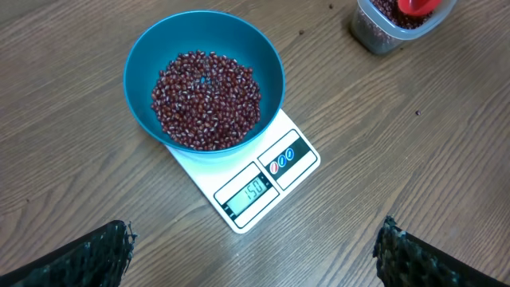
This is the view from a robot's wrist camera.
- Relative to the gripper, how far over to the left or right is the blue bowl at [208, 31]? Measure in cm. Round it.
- left: 6 centimetres
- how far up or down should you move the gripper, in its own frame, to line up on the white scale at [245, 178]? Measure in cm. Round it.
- down: 11 centimetres
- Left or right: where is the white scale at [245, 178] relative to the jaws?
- left
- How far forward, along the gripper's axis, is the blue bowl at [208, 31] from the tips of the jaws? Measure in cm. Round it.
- 27 centimetres
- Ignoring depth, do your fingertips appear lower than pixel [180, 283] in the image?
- no
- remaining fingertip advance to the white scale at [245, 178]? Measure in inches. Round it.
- 8 inches
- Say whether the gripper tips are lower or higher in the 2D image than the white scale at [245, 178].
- lower
